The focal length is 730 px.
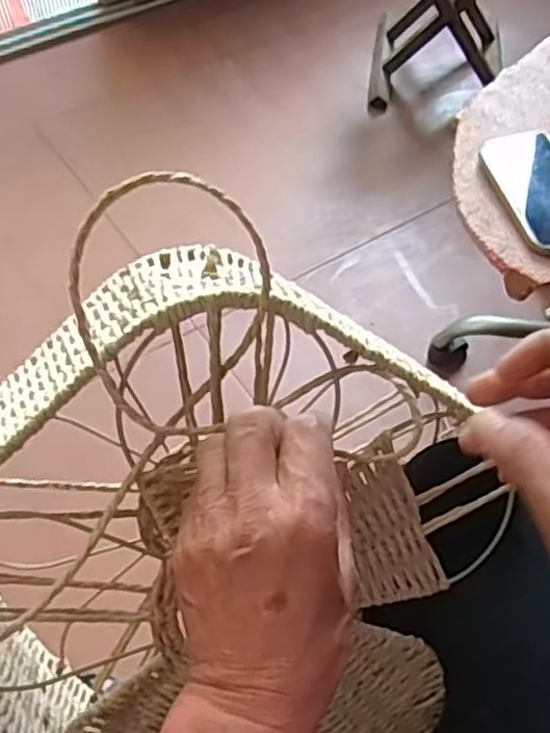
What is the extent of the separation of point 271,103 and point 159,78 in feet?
0.805

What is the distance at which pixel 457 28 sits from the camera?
138.5 centimetres

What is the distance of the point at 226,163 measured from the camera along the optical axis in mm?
1396

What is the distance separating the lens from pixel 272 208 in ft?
4.320

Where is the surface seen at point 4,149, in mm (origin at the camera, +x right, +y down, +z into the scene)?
(-501, -399, 1452)

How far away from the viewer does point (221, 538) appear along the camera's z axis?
316mm

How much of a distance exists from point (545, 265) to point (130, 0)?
49.79 inches

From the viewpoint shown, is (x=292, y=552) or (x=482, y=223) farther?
(x=482, y=223)

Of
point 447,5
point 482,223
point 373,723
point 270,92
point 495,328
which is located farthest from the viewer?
point 270,92

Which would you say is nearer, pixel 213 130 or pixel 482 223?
pixel 482 223

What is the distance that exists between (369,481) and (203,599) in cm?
12.6

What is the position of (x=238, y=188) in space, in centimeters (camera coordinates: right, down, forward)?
(-6.2, -31.3, 136.0)

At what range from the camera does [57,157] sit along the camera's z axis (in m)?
1.442

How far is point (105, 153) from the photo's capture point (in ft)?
4.745

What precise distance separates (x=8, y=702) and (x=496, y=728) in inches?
11.66

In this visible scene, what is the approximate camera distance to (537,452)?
317mm

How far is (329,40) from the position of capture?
5.138 feet

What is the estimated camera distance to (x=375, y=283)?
1211 mm

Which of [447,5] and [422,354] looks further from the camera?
[447,5]

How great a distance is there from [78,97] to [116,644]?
1.249 meters

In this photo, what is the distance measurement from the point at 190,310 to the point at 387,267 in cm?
91.6

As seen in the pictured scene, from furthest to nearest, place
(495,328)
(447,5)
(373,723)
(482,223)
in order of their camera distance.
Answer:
(447,5), (495,328), (482,223), (373,723)

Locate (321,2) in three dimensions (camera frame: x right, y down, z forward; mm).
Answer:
(103, -759, 1632)
